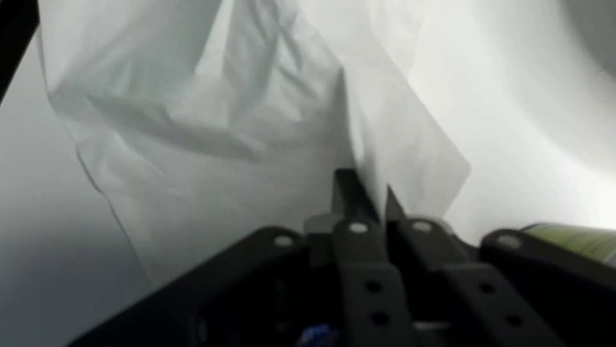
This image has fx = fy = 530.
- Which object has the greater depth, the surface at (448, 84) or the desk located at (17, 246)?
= surface at (448, 84)
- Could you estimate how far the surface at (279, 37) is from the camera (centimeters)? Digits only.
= 17.1
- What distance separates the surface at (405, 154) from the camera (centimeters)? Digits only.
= 17.0
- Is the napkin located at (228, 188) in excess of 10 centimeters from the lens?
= yes
